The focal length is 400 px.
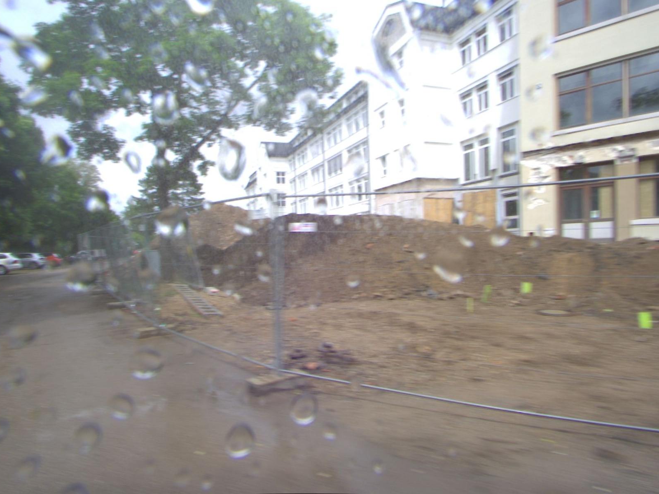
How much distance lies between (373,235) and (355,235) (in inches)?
20.5

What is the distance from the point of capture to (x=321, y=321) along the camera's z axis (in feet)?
23.6

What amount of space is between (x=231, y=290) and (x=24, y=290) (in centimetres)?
779

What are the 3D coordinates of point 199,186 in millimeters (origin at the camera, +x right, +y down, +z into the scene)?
(-5097, -2268, 15538)

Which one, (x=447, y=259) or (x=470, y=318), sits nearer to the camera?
(x=470, y=318)

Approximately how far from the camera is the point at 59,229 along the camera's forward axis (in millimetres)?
50014

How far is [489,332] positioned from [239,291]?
7.19 meters

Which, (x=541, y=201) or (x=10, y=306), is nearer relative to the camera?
(x=10, y=306)

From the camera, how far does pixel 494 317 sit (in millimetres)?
7874

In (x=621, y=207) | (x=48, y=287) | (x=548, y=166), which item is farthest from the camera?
(x=548, y=166)

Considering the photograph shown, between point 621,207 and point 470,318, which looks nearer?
point 470,318

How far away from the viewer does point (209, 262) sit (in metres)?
15.3

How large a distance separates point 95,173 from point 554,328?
85.1 m

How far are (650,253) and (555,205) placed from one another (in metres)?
10.9

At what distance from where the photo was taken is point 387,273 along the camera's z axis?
1072cm

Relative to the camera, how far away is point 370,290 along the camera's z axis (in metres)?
10.2

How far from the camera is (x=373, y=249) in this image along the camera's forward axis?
11.7 meters

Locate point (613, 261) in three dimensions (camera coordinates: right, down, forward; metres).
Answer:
(6.71, 0.34, 10.01)

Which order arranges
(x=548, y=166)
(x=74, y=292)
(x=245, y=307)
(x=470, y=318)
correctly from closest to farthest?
(x=470, y=318), (x=245, y=307), (x=74, y=292), (x=548, y=166)

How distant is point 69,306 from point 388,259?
8371mm

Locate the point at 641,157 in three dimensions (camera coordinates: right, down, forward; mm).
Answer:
(13229, -3641, 18136)

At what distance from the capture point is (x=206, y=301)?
32.0 ft

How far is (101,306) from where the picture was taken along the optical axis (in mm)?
9535
